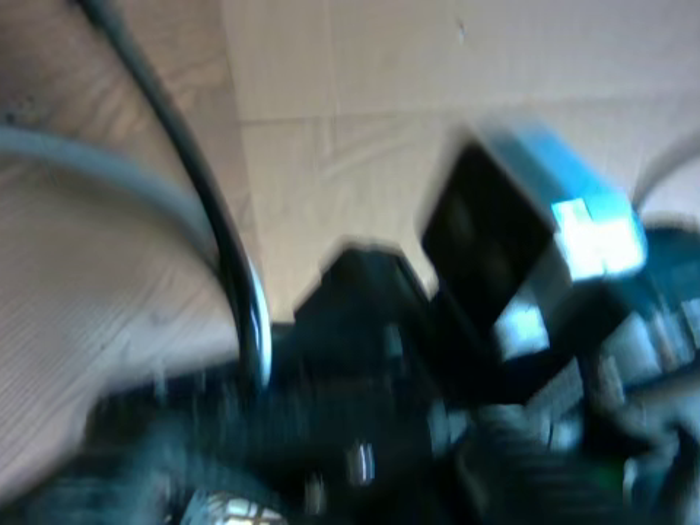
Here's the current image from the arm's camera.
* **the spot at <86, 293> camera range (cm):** 39.3
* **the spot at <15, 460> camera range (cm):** 31.4
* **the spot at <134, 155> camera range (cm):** 47.2
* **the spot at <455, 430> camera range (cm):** 12.5
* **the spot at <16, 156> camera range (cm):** 31.8
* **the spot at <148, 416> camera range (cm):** 8.5
